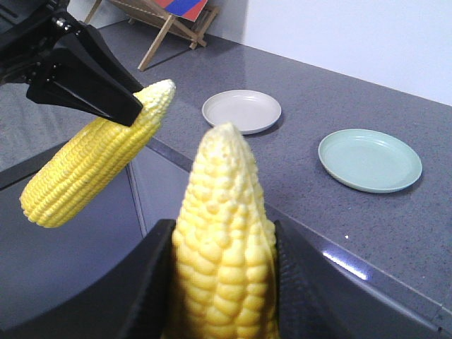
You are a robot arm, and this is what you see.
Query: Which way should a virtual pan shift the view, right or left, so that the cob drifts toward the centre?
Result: left
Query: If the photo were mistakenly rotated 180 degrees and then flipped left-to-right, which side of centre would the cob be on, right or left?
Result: left
